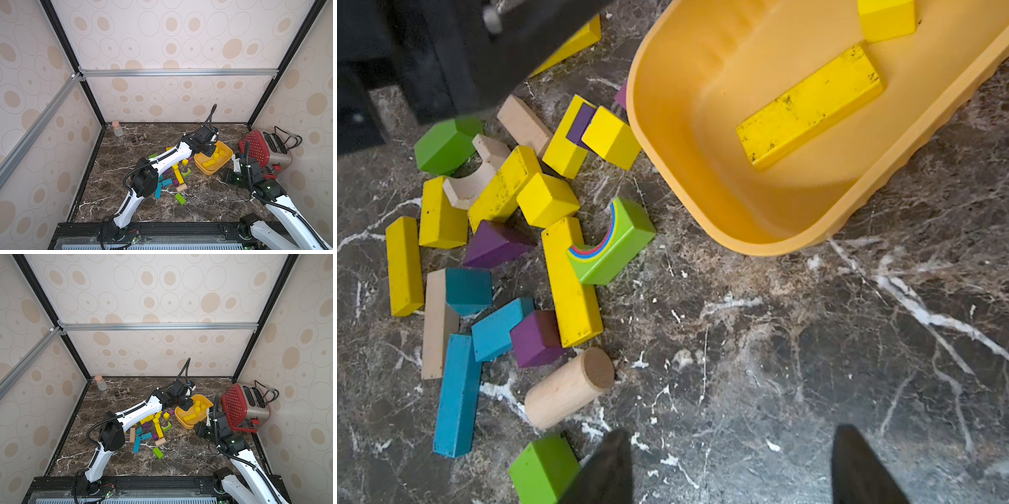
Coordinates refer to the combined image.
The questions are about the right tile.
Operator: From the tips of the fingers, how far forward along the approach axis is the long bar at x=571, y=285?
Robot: 20.1 cm
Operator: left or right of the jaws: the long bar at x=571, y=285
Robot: Left
